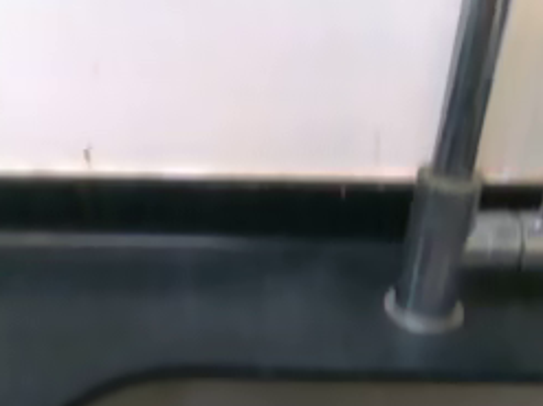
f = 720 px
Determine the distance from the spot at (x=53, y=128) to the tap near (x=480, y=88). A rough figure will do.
28cm.
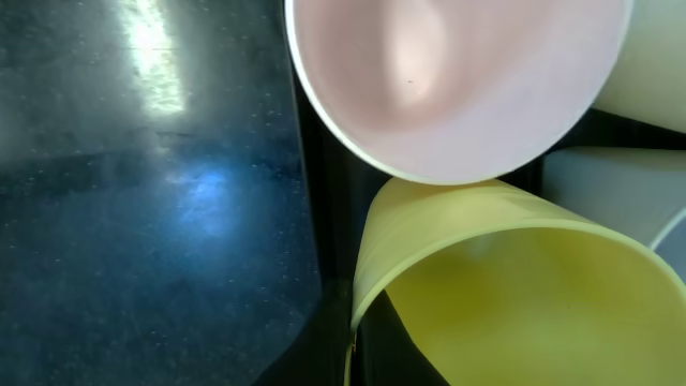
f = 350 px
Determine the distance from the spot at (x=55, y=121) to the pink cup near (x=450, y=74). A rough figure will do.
18cm.
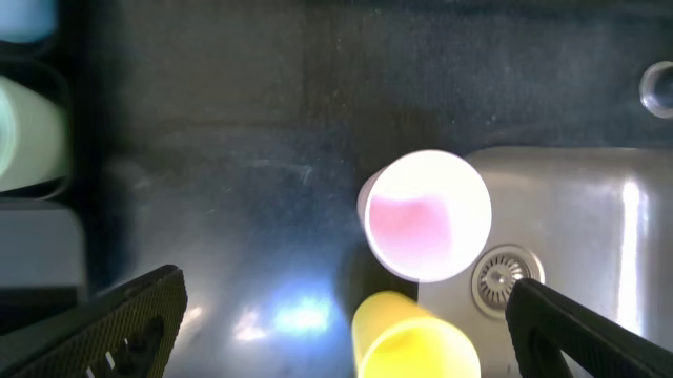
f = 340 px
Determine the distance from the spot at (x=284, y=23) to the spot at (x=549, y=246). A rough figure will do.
30cm.
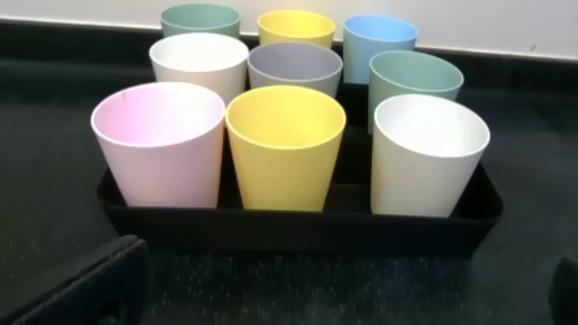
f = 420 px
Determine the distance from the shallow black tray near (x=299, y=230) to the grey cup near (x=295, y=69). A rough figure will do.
16cm.
